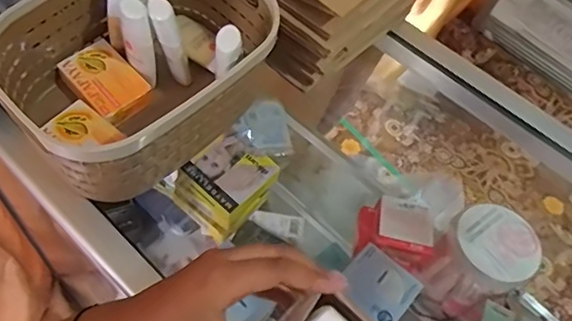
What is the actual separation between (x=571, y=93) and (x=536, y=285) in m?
0.64

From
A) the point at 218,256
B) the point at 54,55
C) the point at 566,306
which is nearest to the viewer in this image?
the point at 218,256

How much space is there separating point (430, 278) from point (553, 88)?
1417 mm

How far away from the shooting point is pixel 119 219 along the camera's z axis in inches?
21.11

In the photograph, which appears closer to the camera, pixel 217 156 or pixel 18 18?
pixel 18 18

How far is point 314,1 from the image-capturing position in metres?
0.46

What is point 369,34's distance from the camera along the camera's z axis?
1.702ft

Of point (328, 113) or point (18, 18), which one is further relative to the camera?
point (328, 113)

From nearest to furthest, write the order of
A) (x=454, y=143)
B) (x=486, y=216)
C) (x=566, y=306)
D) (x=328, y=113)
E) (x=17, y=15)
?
(x=17, y=15)
(x=486, y=216)
(x=328, y=113)
(x=566, y=306)
(x=454, y=143)

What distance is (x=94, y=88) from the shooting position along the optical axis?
1.451 ft

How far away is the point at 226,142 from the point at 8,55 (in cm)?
27.8

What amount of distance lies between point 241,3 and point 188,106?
0.490 ft

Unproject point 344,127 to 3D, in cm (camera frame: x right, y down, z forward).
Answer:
(18.0, -10.4, 172.0)

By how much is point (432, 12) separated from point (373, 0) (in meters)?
1.00

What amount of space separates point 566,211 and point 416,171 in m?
0.44

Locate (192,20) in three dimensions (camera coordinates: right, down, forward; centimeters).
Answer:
(-9.1, -13.7, 51.1)

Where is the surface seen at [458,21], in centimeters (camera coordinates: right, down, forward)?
(58.5, -47.9, 190.8)

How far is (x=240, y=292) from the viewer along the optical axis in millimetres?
323

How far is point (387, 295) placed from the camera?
527 mm

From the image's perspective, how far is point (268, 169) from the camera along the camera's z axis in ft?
2.02

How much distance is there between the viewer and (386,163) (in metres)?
1.69

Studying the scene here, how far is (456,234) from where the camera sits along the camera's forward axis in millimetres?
580

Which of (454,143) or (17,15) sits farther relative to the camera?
(454,143)
